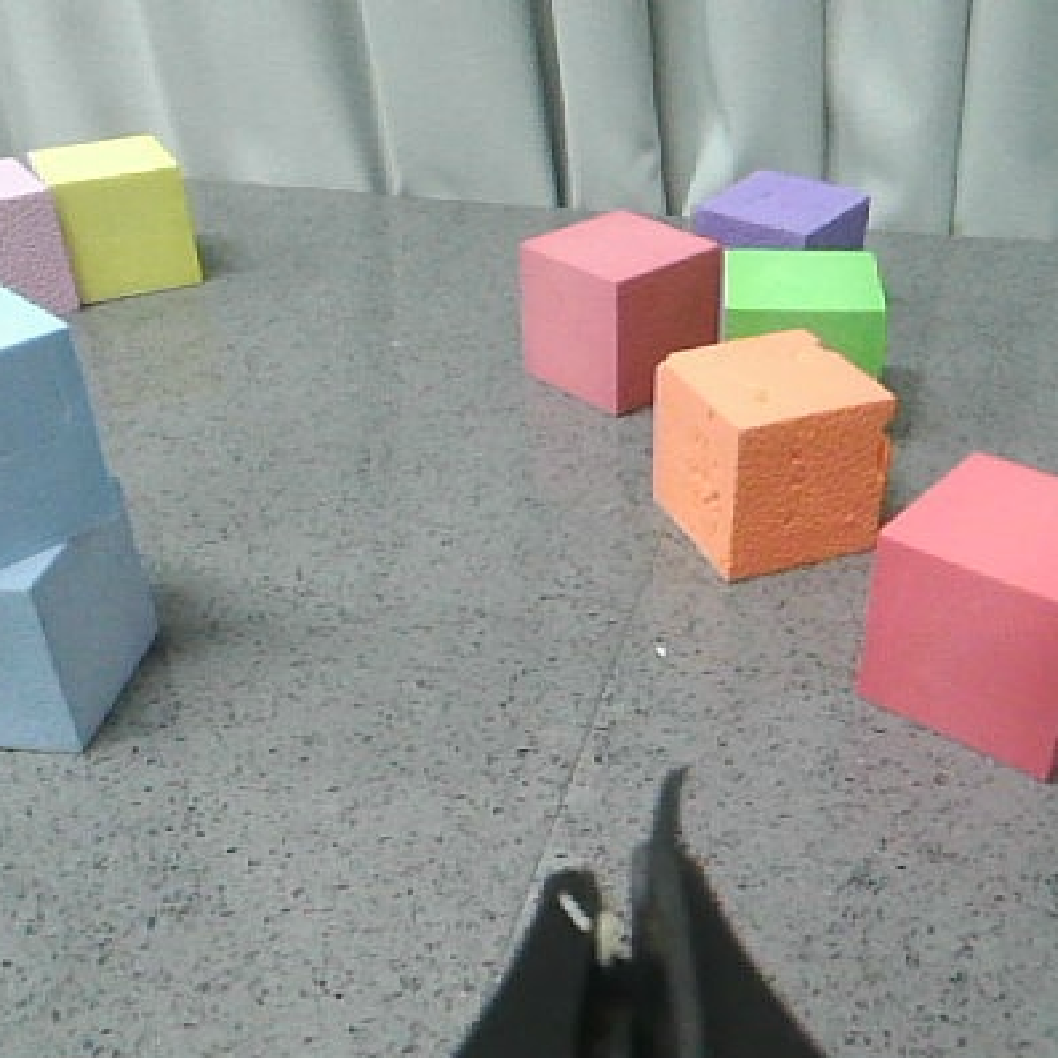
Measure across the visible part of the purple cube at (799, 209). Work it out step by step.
Actual size ≈ 7.7 cm
Endpoints: (696, 208), (867, 211)
Size in the image = √((867 - 696)² + (211 - 208)²) = 171 px
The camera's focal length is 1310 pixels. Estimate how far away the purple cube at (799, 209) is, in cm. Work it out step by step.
Depth = focal length × actual size / size in the image = 1310 × 7.7 / 171 = 59.0 cm
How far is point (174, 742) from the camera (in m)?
0.390
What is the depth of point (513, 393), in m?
0.572
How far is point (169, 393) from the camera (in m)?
0.574
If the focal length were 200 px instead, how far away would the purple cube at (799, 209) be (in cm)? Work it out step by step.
Depth = focal length × actual size / size in the image = 200 × 7.7 / 171 = 9.0 cm
